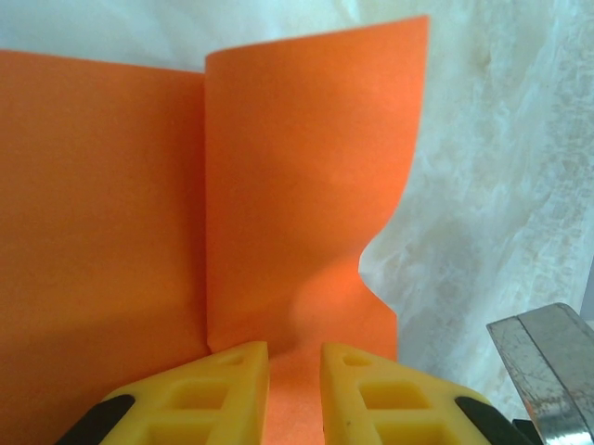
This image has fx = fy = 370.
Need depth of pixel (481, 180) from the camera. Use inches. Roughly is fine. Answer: 6 in
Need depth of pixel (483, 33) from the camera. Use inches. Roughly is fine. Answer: 5 in
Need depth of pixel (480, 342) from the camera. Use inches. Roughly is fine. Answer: 8 in
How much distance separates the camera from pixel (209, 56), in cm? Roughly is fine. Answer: 7 cm
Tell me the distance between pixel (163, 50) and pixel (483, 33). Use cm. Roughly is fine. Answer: 13 cm
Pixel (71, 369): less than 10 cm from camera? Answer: yes
